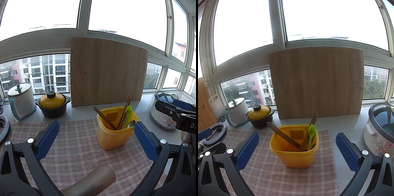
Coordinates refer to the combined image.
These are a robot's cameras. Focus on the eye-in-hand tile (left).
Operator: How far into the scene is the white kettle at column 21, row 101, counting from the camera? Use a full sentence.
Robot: The camera sees the white kettle at column 21, row 101 at a depth of 35.3 cm.
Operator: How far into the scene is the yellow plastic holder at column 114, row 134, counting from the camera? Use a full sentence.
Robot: The camera sees the yellow plastic holder at column 114, row 134 at a depth of 25.5 cm.
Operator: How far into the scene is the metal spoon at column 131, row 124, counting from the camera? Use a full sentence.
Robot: The camera sees the metal spoon at column 131, row 124 at a depth of 32.4 cm.
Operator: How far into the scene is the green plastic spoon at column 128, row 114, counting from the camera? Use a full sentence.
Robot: The camera sees the green plastic spoon at column 128, row 114 at a depth of 33.5 cm.
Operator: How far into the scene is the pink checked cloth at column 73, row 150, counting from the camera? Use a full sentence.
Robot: The camera sees the pink checked cloth at column 73, row 150 at a depth of 31.3 cm.
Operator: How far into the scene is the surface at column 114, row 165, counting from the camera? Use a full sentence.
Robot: The camera sees the surface at column 114, row 165 at a depth of 27.3 cm.
